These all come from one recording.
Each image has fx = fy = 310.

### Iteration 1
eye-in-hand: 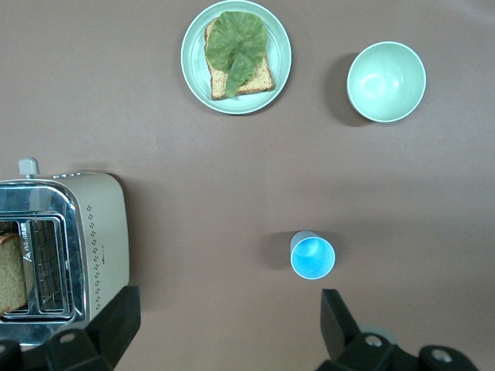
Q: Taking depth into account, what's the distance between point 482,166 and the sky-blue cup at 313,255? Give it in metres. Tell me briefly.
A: Close to 0.373 m.

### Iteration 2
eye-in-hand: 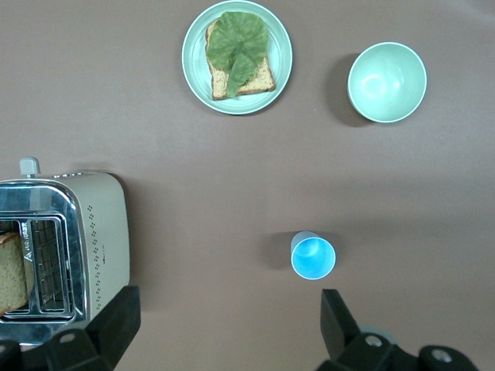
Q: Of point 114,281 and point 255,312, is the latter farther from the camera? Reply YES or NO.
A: YES

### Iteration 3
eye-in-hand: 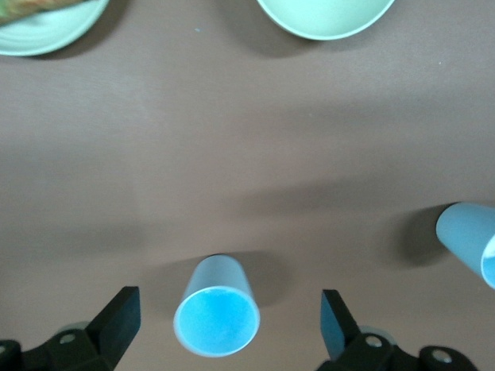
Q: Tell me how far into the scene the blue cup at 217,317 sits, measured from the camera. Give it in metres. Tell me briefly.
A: Depth: 0.328 m.
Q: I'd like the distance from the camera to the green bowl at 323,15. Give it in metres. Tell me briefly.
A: 0.284 m.

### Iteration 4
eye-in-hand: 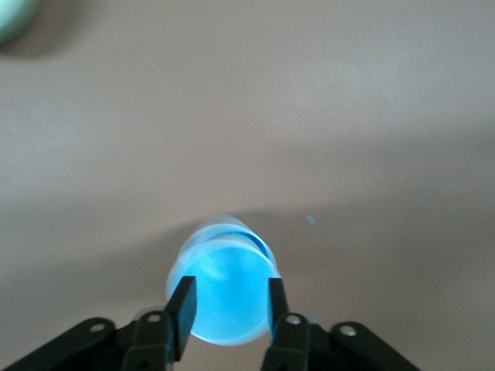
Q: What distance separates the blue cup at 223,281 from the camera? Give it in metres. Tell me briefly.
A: I'd estimate 0.252 m.
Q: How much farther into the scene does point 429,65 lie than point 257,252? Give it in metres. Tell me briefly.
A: It's 0.083 m farther away.
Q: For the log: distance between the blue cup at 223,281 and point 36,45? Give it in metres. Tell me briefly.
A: Approximately 0.269 m.
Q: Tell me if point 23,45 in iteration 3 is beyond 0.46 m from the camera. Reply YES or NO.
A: NO
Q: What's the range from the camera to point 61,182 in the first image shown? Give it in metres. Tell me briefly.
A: I'd say 0.448 m.
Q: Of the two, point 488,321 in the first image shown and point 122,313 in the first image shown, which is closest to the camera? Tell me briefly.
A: Point 122,313 in the first image shown is nearer the lens.
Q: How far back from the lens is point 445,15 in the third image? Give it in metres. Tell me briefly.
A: It's 0.304 m away.
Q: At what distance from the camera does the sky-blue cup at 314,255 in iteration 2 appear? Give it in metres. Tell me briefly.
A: About 0.585 m from the camera.
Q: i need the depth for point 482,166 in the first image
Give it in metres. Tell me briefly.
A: I'd estimate 0.591 m.
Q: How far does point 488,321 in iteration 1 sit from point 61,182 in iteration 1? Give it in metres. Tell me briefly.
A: I'd say 0.841 m.
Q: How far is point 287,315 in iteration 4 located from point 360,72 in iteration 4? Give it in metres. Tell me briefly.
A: I get 0.283 m.
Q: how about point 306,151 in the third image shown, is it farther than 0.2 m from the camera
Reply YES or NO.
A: YES
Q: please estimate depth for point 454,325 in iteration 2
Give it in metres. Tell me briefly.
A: It's about 0.628 m away.
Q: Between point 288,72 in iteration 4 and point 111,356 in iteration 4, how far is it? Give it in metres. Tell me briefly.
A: Roughly 0.285 m in a straight line.
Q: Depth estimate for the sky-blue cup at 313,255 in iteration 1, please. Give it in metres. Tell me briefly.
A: Somewhere near 0.586 m.
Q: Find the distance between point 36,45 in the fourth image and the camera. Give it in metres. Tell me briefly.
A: That's 0.280 m.
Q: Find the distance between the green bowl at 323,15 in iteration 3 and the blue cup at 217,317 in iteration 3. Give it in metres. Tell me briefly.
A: Looks like 0.320 m.
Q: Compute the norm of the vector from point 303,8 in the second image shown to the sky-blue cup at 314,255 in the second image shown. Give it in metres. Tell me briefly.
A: I get 0.461 m.
